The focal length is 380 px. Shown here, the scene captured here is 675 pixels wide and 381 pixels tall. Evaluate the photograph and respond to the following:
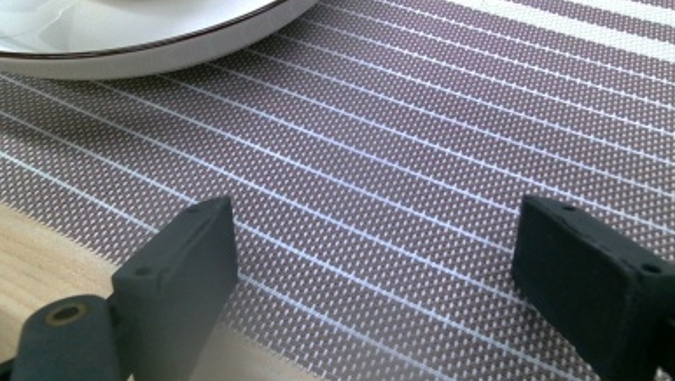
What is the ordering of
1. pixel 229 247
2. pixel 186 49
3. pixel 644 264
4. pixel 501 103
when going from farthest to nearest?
pixel 501 103
pixel 186 49
pixel 229 247
pixel 644 264

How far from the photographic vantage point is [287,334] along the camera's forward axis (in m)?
0.096

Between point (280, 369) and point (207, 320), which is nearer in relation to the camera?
point (207, 320)

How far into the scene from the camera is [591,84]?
0.137 metres

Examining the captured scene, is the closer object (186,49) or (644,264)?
(644,264)

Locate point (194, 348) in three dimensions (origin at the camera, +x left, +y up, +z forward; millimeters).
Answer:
(25, -28, 67)

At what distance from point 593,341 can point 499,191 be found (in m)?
0.056

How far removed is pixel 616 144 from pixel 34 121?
198 mm

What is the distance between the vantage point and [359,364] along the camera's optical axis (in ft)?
0.301

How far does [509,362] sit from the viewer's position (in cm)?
9.1

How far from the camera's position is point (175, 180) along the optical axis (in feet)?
0.391

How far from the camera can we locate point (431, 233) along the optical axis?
10.9 cm

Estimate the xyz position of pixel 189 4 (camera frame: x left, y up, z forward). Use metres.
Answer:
(0.059, 0.075, 0.153)

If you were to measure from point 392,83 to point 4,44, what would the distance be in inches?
5.31

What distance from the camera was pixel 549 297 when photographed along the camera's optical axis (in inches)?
3.07

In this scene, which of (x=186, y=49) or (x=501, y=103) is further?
(x=501, y=103)

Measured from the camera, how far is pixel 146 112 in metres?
0.134

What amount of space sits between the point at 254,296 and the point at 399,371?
4.1 centimetres

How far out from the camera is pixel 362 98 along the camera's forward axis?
0.443 feet

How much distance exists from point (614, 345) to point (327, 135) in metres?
0.093

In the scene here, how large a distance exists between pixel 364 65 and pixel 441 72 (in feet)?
0.094

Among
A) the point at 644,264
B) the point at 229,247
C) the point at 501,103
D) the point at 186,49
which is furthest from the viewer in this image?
the point at 501,103

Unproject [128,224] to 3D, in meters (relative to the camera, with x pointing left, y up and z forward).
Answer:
(0.061, -0.010, 0.112)
